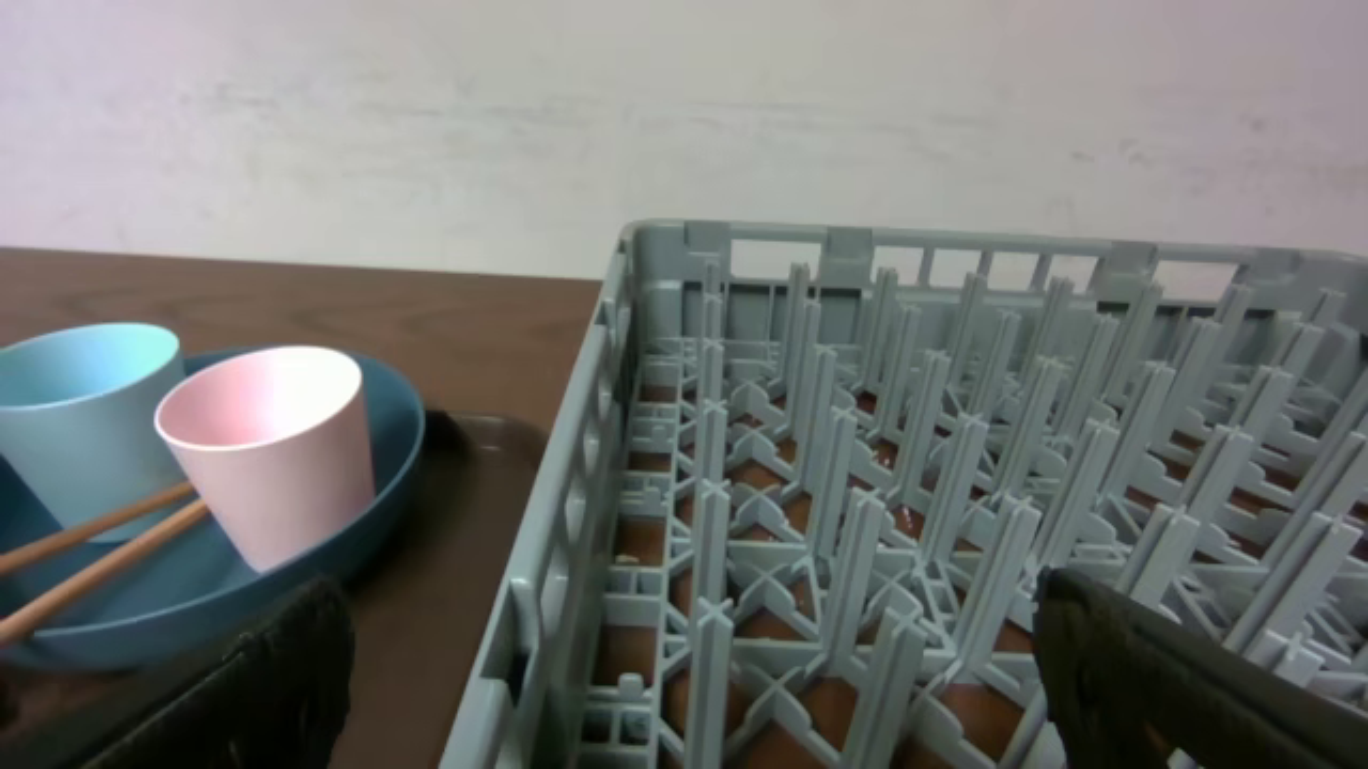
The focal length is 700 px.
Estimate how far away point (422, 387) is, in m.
0.46
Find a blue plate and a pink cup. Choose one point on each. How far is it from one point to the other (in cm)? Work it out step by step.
Blue plate: at (101, 641), depth ≈ 23.6 cm
Pink cup: at (283, 447), depth ≈ 25.7 cm
Gap in the image plane ≈ 8.3 cm
Depth gap = 25.7 - 23.6 = 2.1 cm
Total distance = sqrt(gap in the image plane^2 + depth gap^2) = sqrt(8.3^2 + 2.1^2) = 8.6 cm
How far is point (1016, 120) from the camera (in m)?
0.52
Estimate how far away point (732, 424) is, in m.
0.42
